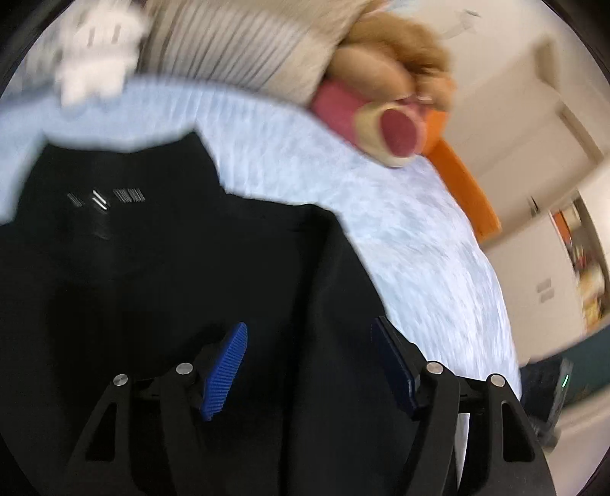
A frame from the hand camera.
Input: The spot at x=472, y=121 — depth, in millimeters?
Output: 1346 mm
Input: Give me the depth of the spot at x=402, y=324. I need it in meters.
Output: 0.271 m
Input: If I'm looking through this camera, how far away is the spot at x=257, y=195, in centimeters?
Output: 24.1 cm
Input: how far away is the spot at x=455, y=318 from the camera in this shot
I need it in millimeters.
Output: 364 mm
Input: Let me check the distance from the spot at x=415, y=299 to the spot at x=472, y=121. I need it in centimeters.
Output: 205.2 cm
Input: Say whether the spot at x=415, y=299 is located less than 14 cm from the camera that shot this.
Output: no
